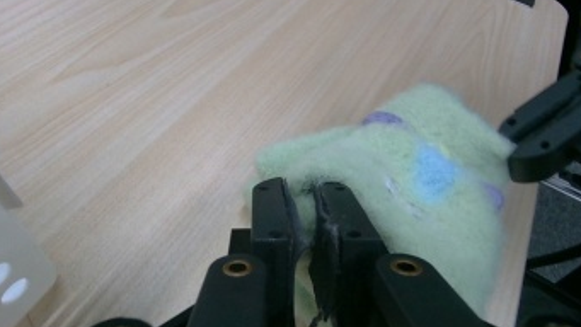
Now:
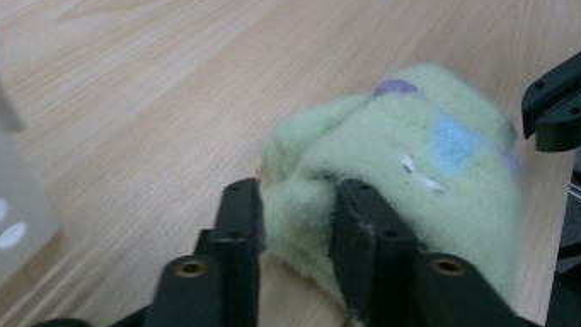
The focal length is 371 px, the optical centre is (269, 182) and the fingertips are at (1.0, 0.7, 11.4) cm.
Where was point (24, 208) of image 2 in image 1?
[25, 266]
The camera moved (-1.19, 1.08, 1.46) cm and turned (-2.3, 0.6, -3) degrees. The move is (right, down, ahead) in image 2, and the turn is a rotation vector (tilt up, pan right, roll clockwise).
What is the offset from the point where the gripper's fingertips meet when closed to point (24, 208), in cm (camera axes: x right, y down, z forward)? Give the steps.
Same point in image 1: (25, 266)
Lens distortion: small
Corrected for the turn = (25, 266) rotated by (2.3, -0.6, 3) degrees = (18, 238)
Disparity in y = 238 − 208 = 30 px
Pixels from centre = 238 − 182 = 56 px
Depth = (focal length × move down − pixels from centre × move ahead) / disparity = (371 × 1.08 − 56 × 1.46) / 30 = (400.68 − 81.76) / 30 = 318.92 / 30 = 10.6 cm
Right of the camera = (x − centre x) × depth / focal length = (24 − 269) × 10.6 / 371 = -7.0 cm
Down from the camera = (y − centre y) × depth / focal length = (208 − 182) × 10.6 / 371 = 0.7 cm
Offset = (right, down, depth) − fingertips = (-7.0, 0.7, 10.6) − (1.0, 0.7, 11.4) = (-8.0, 0.0, -0.8) cm
Would the fingertips close on that exact spot? no
